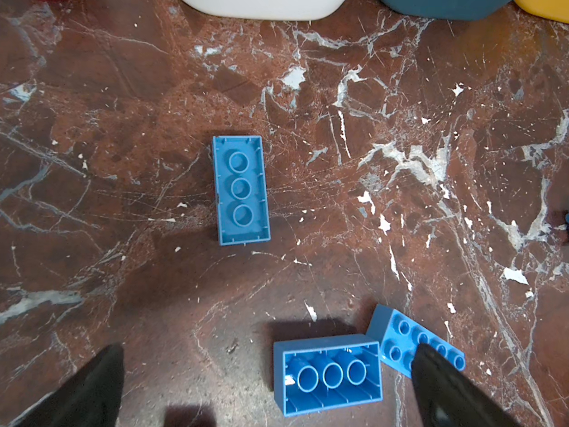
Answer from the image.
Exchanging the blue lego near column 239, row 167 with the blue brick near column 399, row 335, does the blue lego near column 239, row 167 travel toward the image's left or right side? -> right
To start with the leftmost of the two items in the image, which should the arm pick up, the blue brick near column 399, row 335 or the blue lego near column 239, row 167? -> the blue lego
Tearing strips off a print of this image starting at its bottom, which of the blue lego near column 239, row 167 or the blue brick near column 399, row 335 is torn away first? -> the blue brick
